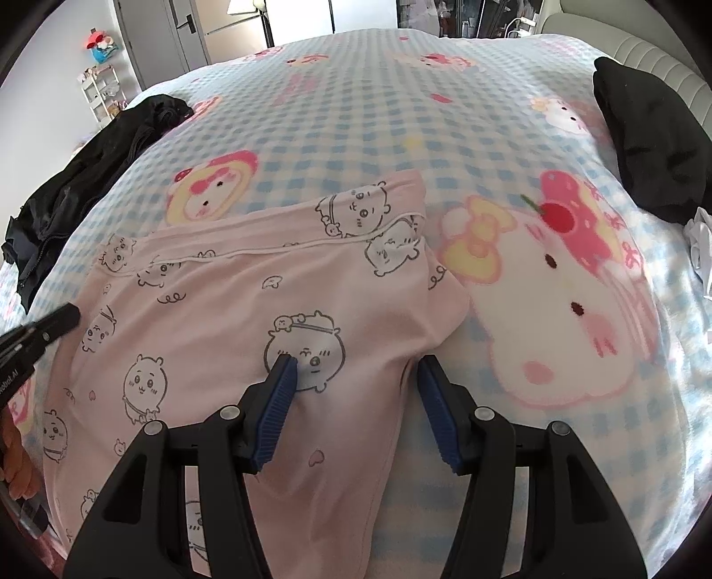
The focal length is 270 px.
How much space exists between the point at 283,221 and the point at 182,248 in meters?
0.074

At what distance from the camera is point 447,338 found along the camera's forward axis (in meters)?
0.124

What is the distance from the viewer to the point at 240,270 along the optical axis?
0.473 ft

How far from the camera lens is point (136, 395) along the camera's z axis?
10.6 cm

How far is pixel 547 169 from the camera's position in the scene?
196mm

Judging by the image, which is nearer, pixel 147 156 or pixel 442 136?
pixel 442 136

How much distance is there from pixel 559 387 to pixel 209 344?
174 mm

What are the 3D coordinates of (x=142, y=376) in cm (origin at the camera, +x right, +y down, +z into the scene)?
(-11.7, 4.7, 11.2)

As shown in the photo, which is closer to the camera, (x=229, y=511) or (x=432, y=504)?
(x=229, y=511)

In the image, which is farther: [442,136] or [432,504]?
[442,136]

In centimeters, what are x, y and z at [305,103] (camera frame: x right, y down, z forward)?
(-6.8, -26.1, 31.5)

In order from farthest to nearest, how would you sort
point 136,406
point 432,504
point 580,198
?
1. point 580,198
2. point 136,406
3. point 432,504

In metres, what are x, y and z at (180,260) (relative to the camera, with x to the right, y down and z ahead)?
(-0.113, -0.020, 0.152)

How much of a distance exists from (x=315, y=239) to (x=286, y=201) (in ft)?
0.216

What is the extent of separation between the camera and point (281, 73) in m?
0.468

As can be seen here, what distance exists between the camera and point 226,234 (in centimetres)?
16.0

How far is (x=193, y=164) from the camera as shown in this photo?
262 millimetres

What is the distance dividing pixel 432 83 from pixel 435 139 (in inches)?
8.88

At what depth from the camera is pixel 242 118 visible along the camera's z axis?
1.060ft

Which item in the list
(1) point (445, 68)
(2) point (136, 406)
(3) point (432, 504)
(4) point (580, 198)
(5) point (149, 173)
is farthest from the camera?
(1) point (445, 68)

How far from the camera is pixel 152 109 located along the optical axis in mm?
403

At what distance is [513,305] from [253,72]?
79.4 cm
